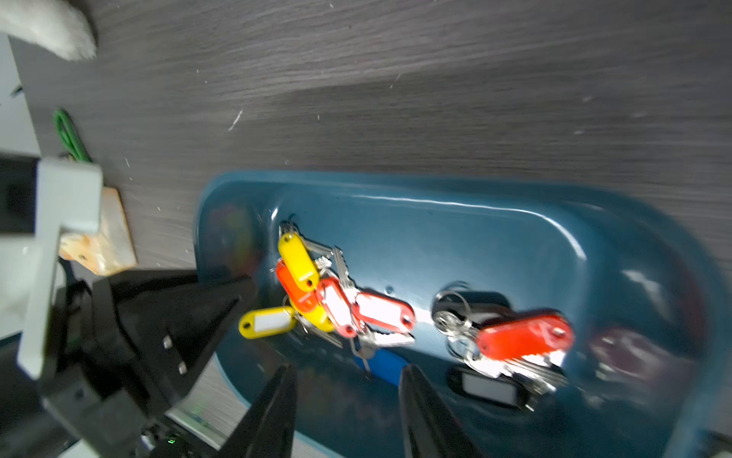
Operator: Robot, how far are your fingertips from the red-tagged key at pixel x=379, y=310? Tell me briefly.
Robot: I estimate 3.8 in.
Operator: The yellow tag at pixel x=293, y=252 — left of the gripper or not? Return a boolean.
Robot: true
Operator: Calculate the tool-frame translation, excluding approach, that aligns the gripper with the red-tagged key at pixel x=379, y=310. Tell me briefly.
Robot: Shift 0.7 in right and 1.8 in down.
